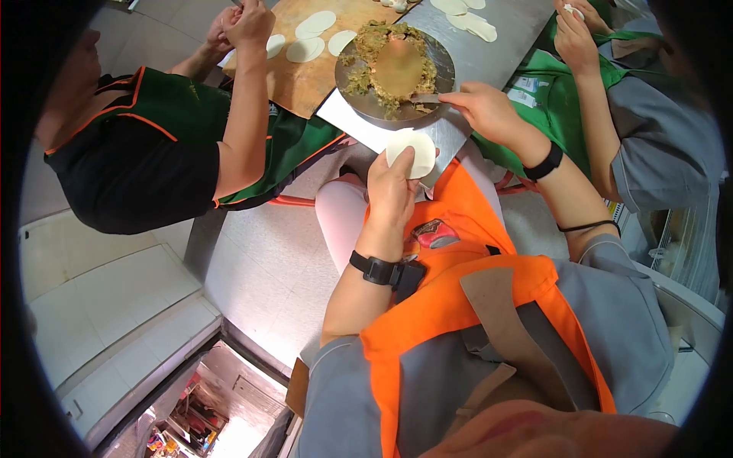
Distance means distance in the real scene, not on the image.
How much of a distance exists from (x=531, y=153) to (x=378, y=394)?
0.356 metres

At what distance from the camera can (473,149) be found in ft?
1.724

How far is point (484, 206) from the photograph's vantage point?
50.1 centimetres

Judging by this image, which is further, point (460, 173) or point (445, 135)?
point (460, 173)

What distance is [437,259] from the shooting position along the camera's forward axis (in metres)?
0.420

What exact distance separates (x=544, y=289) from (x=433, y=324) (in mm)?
126

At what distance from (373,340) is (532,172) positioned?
330mm

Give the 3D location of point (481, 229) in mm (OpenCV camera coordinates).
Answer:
(234, -17, 484)

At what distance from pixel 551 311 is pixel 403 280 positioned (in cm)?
20.8

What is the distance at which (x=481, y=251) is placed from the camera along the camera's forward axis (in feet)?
1.396

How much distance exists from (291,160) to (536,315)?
54.3cm

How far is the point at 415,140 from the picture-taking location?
1.062ft

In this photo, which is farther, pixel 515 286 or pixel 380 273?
pixel 380 273

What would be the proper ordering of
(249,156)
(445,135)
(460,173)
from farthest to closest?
1. (460,173)
2. (445,135)
3. (249,156)

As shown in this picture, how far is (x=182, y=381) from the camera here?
836 millimetres

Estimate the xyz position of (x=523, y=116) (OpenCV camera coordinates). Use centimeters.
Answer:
(34.5, -28.4, 41.7)

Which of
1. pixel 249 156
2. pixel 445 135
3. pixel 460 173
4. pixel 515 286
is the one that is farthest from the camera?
pixel 460 173

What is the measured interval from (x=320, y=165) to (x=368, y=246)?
0.848m

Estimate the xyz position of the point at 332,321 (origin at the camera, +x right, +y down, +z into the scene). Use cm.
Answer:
(-6.8, 13.0, 34.2)

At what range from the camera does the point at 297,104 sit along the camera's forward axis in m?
0.416

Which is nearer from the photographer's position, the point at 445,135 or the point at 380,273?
the point at 380,273

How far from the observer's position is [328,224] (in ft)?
2.004

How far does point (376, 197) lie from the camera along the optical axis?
1.066 ft
